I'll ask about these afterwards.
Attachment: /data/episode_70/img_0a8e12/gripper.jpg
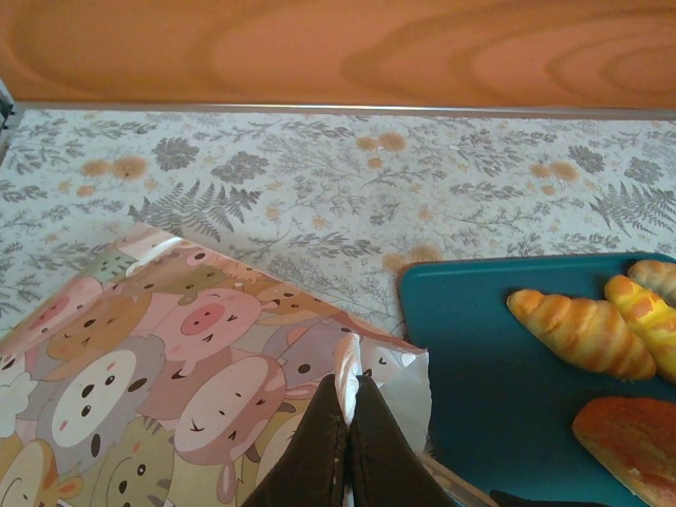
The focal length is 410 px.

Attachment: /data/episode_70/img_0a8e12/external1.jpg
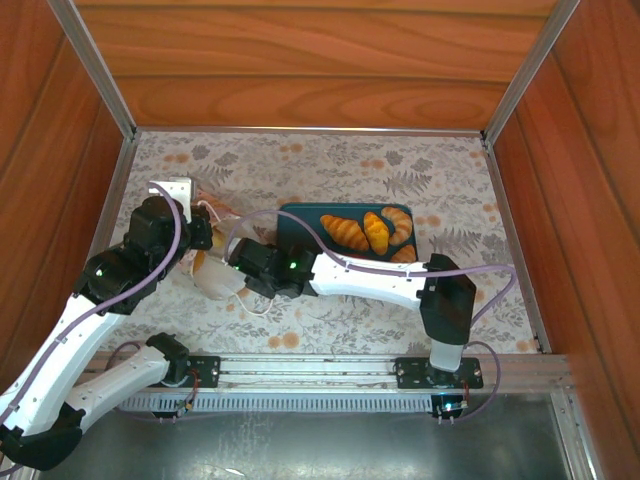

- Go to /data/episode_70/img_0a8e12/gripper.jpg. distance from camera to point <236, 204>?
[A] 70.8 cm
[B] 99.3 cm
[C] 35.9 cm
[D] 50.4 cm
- [D]
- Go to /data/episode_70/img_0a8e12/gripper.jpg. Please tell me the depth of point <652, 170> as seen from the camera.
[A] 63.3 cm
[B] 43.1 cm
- [A]
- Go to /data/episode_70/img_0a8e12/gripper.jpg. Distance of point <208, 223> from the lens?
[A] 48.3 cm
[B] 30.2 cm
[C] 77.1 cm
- [A]
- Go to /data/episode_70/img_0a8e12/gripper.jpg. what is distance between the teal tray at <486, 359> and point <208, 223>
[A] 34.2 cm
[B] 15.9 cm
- [A]
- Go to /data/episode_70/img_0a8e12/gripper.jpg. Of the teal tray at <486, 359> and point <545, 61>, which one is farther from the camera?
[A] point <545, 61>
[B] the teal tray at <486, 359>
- [A]
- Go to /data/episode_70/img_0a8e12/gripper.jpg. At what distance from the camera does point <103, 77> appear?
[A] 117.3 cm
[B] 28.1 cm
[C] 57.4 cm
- [C]
